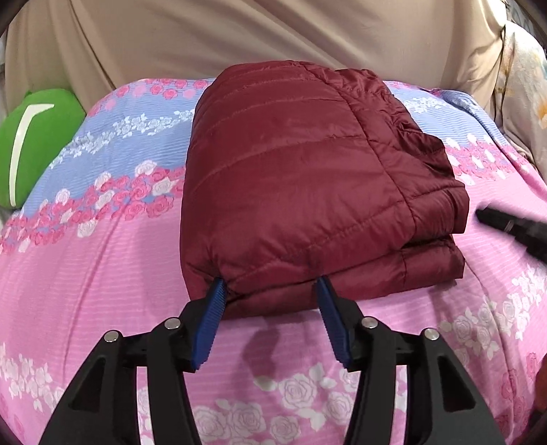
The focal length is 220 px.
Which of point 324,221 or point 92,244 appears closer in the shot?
point 324,221

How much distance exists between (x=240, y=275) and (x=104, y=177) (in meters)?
0.326

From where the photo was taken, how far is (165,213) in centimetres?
22.5

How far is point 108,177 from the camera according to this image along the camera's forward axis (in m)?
0.276

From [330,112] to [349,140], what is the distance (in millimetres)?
33

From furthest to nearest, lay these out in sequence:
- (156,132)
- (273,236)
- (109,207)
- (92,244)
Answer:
1. (156,132)
2. (109,207)
3. (92,244)
4. (273,236)

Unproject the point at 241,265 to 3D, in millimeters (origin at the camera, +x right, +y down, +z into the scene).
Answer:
(-16, 21, 108)

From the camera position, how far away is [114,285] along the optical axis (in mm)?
162

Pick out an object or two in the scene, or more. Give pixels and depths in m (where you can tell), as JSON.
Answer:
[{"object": "dark red quilted jacket", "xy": [306, 177], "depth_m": 0.121}, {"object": "floral pillow", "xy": [531, 98]}, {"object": "beige curtain", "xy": [235, 30]}, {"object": "green cushion", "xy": [28, 144]}]

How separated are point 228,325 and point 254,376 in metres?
0.042

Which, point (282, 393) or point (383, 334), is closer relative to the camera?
point (383, 334)

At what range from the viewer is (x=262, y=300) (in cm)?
12.0

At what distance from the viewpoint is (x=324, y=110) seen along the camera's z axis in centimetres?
15.2

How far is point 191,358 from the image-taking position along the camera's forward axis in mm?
60

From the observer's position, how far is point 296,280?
0.380ft

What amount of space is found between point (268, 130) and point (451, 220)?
0.468 feet

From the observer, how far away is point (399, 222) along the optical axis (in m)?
0.111

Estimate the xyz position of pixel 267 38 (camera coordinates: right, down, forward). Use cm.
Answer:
(-1.2, -40.1, 35.3)
